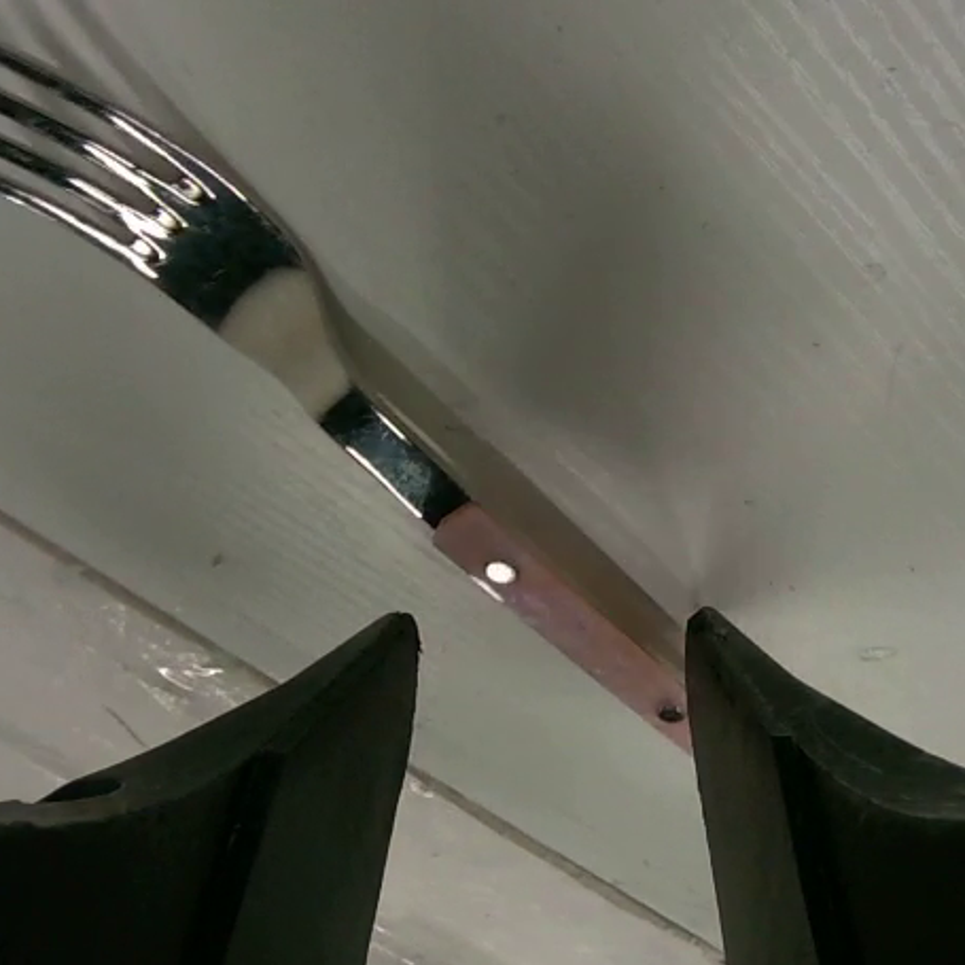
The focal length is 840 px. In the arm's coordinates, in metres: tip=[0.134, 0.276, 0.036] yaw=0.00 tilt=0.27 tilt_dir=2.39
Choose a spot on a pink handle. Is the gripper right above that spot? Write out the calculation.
Pink handle: at (469, 535)
Where the gripper would land: (555, 603)
Error right in the picture ≈ -0.015 m
Error up in the picture ≈ 0.015 m
Picture right, in the arm's axes = (cos(yaw), sin(yaw)) = (cos(0.00), sin(0.00)) = (1.000, 0.000)
Picture up, in the arm's axes = (-sin(yaw), cos(yaw)) = (0.000, 1.000)
Move = error right · picture right + error up · picture up = -0.015 · (1.000, 0.000) + 0.015 · (0.000, 1.000) = (-0.015, 0.015) m
New position = tip + move = (0.134, 0.276) + (-0.015, 0.015) = (0.119, 0.291) m
Distance to move = √((-0.015)² + 0.015²) = 0.021 m
Lined up (within 0.02 m)? 0.021 ≥ 0.02, so no
